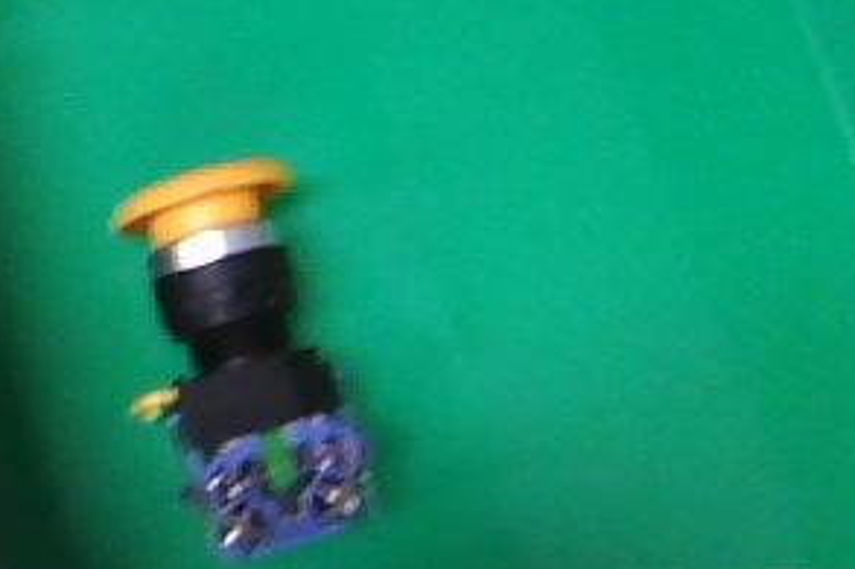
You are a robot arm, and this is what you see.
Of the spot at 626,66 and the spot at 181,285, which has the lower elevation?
The spot at 626,66 is lower.
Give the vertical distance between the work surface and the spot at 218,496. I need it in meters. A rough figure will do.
It's 0.03 meters up.
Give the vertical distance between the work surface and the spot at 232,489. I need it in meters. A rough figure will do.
It's 0.03 meters up.
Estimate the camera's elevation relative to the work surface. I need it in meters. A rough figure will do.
It's 0.31 meters up.
